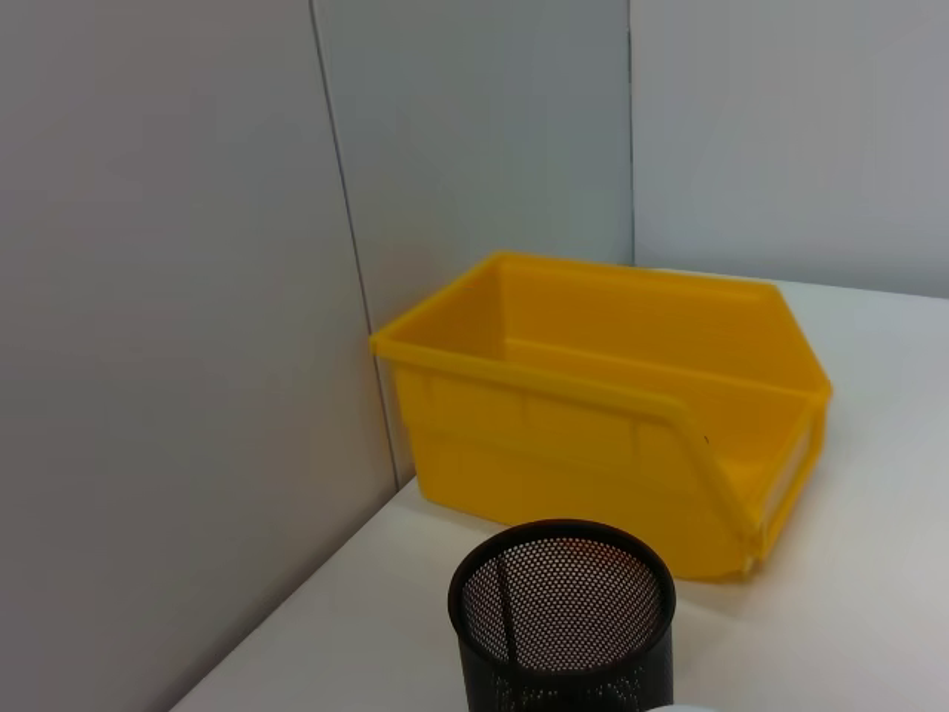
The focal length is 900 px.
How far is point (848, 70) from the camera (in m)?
0.717
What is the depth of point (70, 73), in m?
0.350
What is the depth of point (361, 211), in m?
0.511
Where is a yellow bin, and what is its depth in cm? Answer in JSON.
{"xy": [644, 401], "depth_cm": 41.3}
